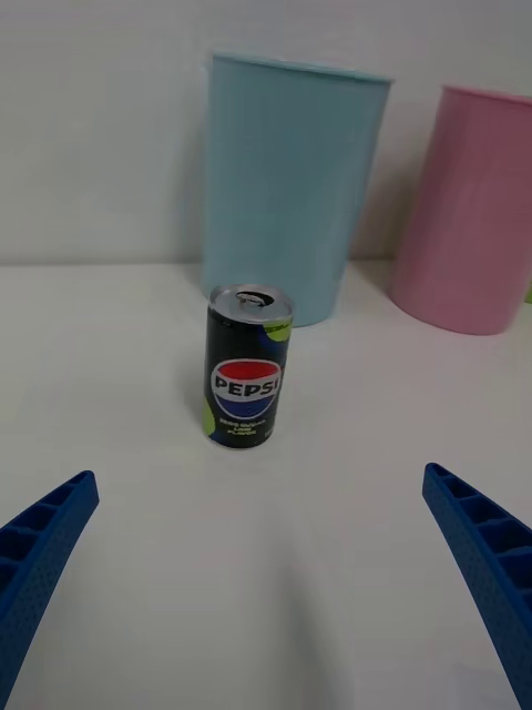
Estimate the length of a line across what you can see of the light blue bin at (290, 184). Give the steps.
True span ~ 15.1 cm
Opposite edges: (205, 176), (362, 206)
Span in pixels = sqrt((362 - 205)**2 + (206 - 176)**2) = 160 px
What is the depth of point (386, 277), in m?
0.59
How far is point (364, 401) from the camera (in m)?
0.36
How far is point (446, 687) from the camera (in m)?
0.19
